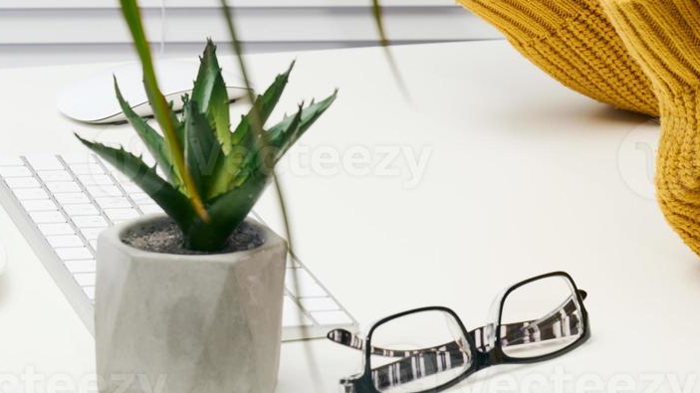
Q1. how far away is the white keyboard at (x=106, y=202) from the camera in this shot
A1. Roughly 42.4 inches from the viewpoint.

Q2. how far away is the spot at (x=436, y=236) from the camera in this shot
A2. Roughly 41.4 inches from the viewpoint.

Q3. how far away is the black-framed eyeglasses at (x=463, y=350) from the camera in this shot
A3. Roughly 35.7 inches from the viewpoint.

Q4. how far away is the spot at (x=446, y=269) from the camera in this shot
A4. Roughly 39.7 inches from the viewpoint.

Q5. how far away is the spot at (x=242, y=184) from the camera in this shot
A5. Roughly 34.0 inches from the viewpoint.

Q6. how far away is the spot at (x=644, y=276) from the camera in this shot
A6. Roughly 39.7 inches from the viewpoint.

